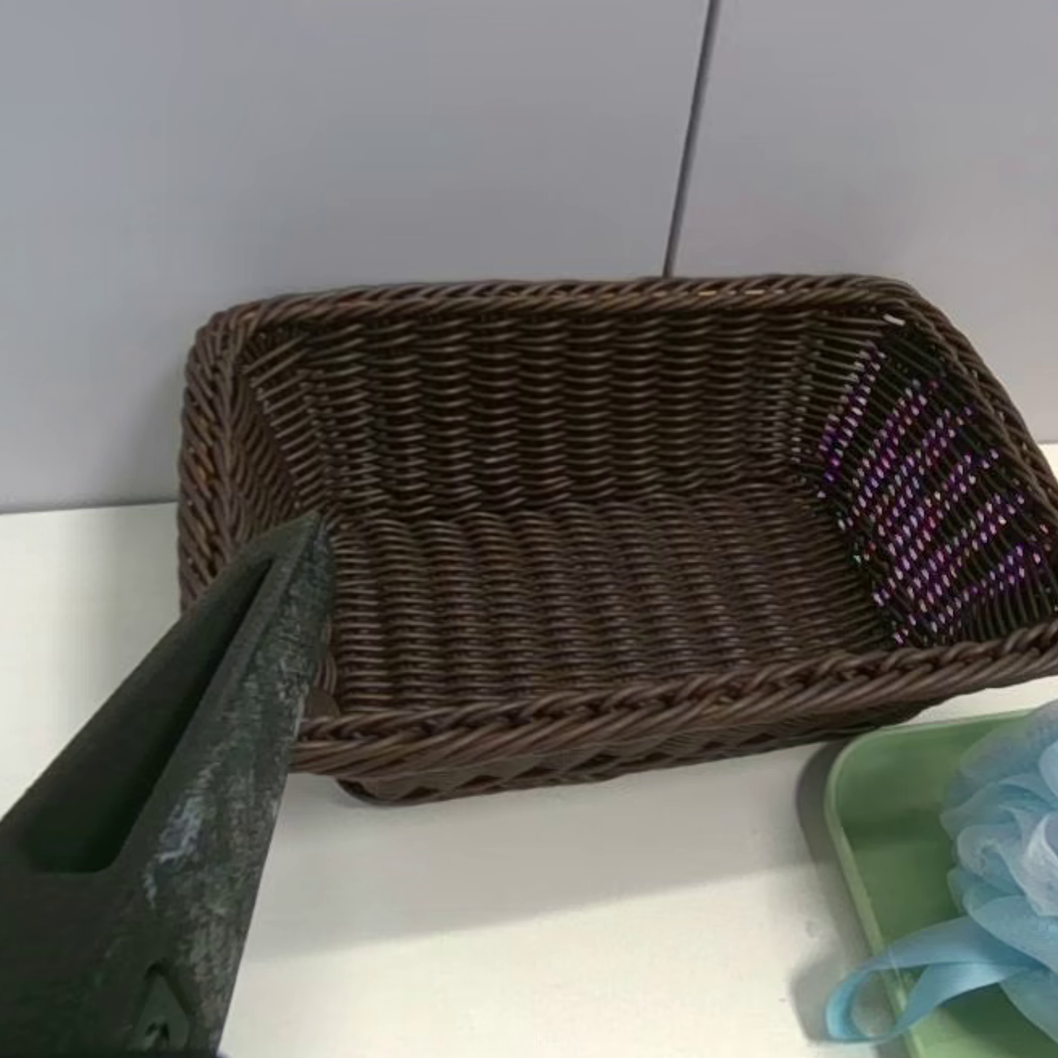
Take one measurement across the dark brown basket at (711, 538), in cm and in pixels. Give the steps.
Physical size: about 29.5 cm
Edge pixels: (179, 566), (1050, 476)
Apparent size = sqrt((1050 - 179)^2 + (566 - 476)^2) = 876 px
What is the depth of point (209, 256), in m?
0.37
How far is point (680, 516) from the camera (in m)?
0.47
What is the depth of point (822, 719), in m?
0.38
